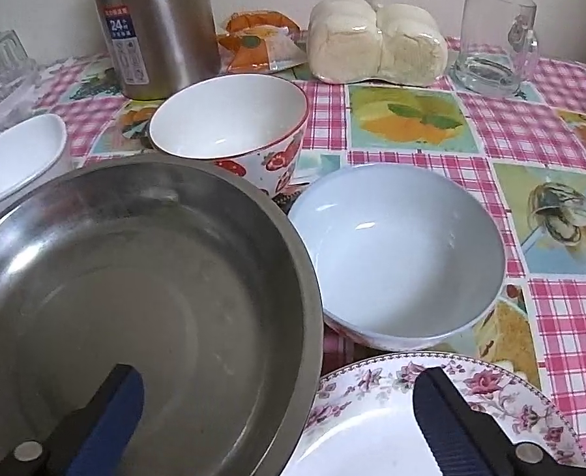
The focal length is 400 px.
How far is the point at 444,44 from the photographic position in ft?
1.148

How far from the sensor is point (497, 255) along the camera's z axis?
0.183 meters

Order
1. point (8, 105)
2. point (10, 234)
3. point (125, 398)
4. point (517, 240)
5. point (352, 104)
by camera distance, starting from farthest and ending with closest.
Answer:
point (8, 105) > point (352, 104) > point (517, 240) > point (10, 234) > point (125, 398)

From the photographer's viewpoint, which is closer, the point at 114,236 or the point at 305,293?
the point at 305,293

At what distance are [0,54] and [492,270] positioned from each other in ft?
2.185

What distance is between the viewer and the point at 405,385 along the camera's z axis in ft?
0.581

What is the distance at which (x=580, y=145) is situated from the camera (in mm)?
321

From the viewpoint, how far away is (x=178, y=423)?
0.521ft

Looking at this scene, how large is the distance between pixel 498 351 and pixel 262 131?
8.96 inches

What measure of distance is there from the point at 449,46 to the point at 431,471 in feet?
1.688

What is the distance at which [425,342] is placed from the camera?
15.7cm

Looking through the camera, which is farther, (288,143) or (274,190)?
(274,190)

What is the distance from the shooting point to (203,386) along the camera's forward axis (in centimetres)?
17.0

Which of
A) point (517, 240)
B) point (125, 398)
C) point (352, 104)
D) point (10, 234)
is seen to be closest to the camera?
point (125, 398)

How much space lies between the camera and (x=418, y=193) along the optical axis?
0.225 metres

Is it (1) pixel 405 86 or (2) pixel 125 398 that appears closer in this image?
(2) pixel 125 398

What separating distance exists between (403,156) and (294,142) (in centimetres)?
11.1

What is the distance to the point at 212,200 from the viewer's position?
0.215 meters

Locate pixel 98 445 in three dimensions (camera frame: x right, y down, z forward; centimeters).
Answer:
(-4.2, 4.5, 7.1)

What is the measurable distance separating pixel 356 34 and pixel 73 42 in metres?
0.483

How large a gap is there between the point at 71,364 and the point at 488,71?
1.499 ft

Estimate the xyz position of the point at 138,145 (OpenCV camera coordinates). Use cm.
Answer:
(-14.2, -8.7, 34.5)

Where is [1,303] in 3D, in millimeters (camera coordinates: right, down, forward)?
(-181, 39, 199)
